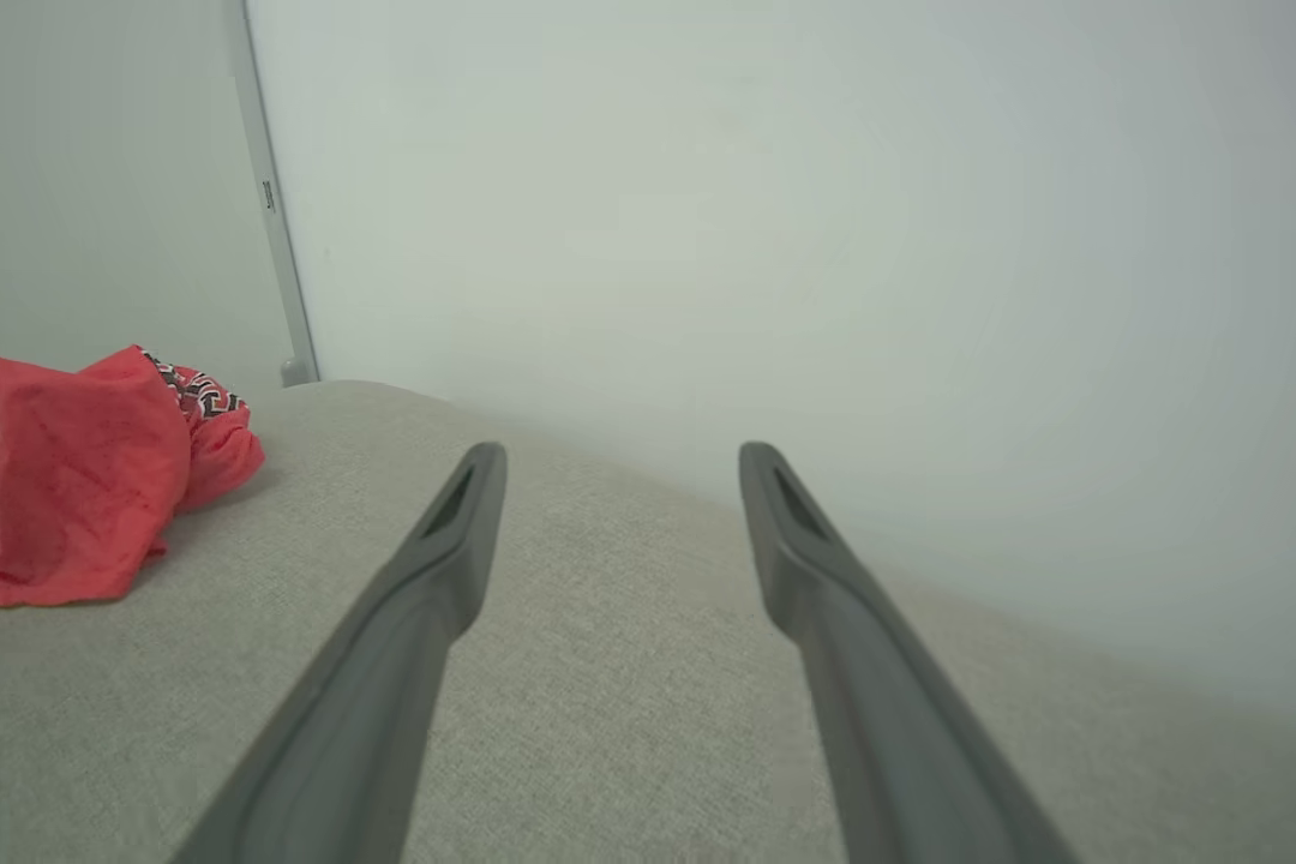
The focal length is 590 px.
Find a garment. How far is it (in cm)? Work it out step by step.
Position in the image: (69, 479)
Opposite edges: (20, 361), (68, 603)
Span in pixels = √((68 - 20)² + (603 - 361)²) = 247 px
Actual span ≈ 13.4 cm
Depth = focal length · actual span / span in pixels = 590 · 13.4 / 247 = 32.0 cm
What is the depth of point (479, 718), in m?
0.245
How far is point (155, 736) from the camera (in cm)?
23.1
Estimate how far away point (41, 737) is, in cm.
23.0
